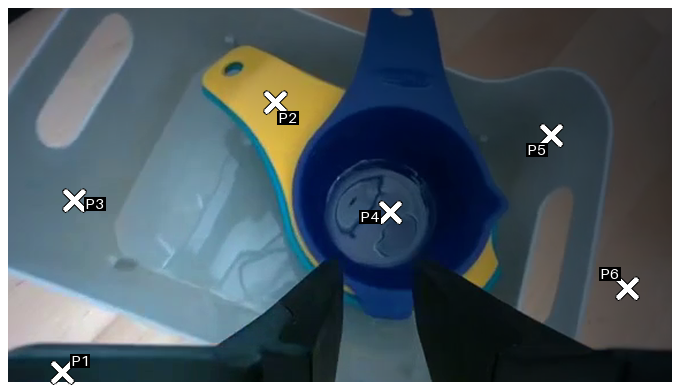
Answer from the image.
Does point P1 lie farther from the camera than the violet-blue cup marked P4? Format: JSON {"value": false}
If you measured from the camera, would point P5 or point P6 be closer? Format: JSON {"value": "point P5"}
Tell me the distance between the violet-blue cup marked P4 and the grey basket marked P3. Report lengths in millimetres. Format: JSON {"value_mm": 132}
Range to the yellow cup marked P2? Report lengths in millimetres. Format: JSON {"value_mm": 156}
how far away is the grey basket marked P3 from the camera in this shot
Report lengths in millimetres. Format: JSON {"value_mm": 148}
